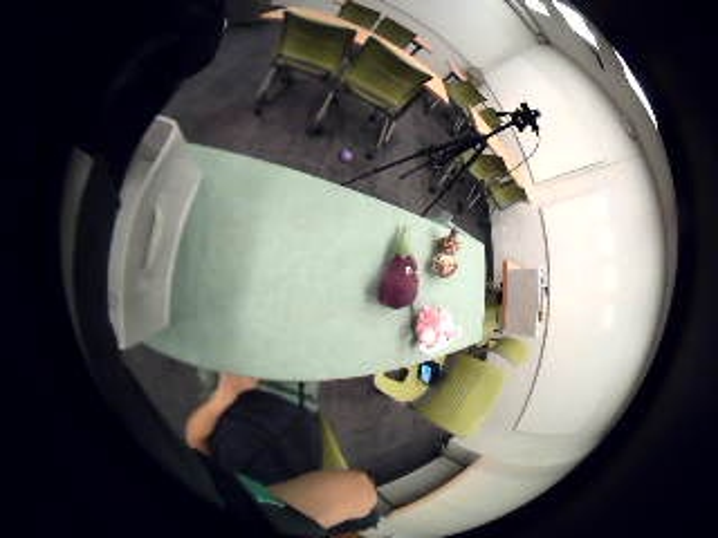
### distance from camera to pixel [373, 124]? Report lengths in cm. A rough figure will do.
Pixel [373, 124] sits about 147 cm away.

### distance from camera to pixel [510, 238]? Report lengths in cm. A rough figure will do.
Pixel [510, 238] sits about 208 cm away.

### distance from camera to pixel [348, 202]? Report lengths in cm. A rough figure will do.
Pixel [348, 202] sits about 40 cm away.

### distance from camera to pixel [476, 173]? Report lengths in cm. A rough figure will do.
Pixel [476, 173] sits about 143 cm away.

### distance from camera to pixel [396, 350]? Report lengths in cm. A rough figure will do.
Pixel [396, 350] sits about 42 cm away.

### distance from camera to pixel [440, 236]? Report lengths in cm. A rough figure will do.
Pixel [440, 236] sits about 56 cm away.

